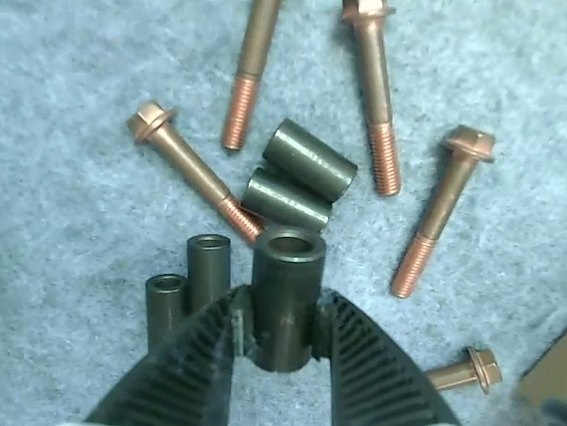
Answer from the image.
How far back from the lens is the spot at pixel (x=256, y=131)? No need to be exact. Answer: 182 millimeters
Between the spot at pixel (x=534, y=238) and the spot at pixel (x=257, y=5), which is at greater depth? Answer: The spot at pixel (x=534, y=238)
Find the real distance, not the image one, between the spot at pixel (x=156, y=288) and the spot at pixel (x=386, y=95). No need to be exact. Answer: 121 millimeters
